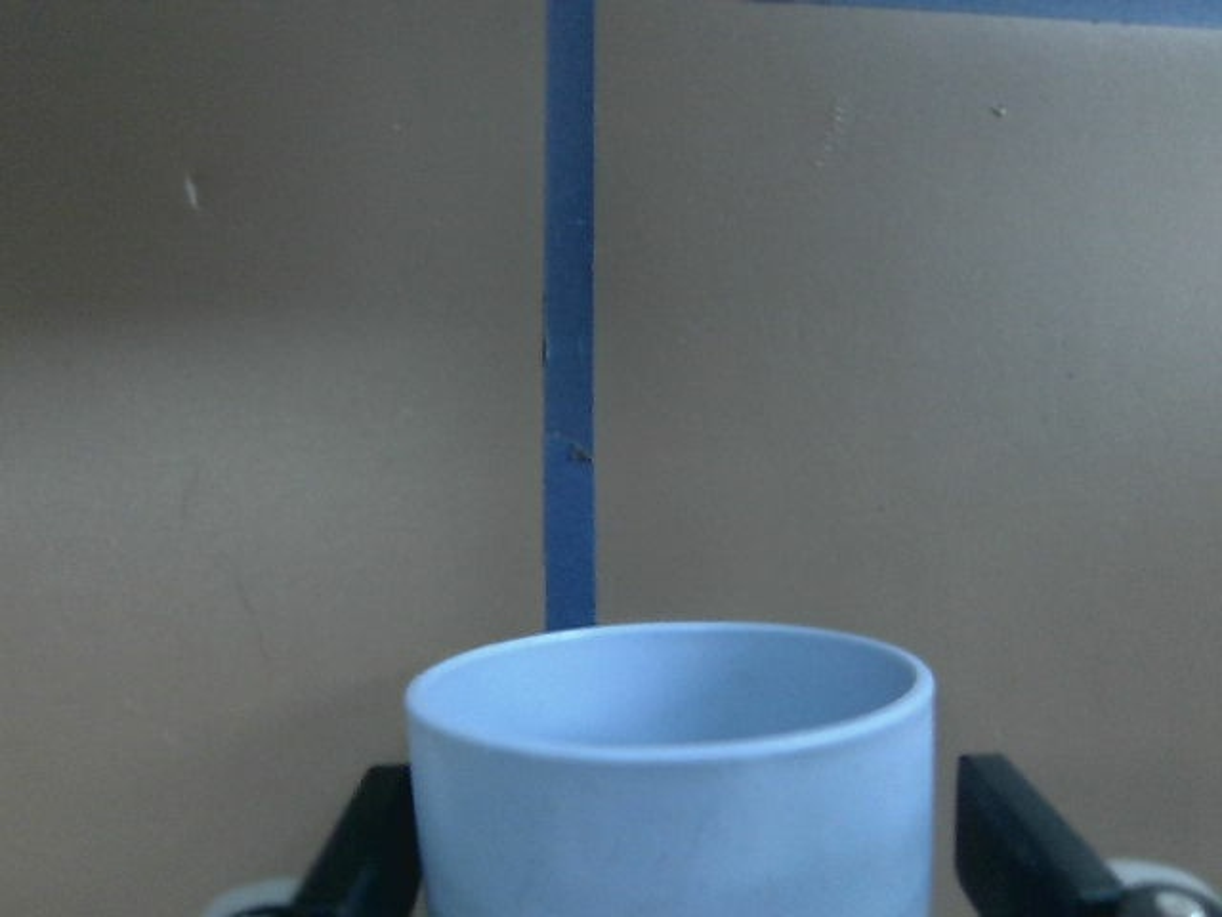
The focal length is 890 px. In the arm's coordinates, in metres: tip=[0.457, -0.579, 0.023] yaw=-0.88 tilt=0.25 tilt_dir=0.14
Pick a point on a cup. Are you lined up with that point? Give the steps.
Cup: pixel (669, 786)
Where the gripper would land: (680, 781)
Offset right in the picture ≈ -0.011 m
Offset up in the picture ≈ 0.012 m
Picture right, in the arm's axes = (cos(yaw), sin(yaw)) = (cos(-0.88), sin(-0.88)) = (0.637, -0.771)
Picture up, in the arm's axes = (-sin(yaw), cos(yaw)) = (0.771, 0.637)
Move = offset right · picture right + offset up · picture up = -0.011 · (0.637, -0.771) + 0.012 · (0.771, 0.637) = (0.002, 0.016) m
Target = tip + move = (0.457, -0.579) + (0.002, 0.016) = (0.459, -0.563) m
Distance to move = √(0.002² + 0.016²) = 0.016 m
Lined up (within 0.02 m)? 0.016 < 0.02, so yes
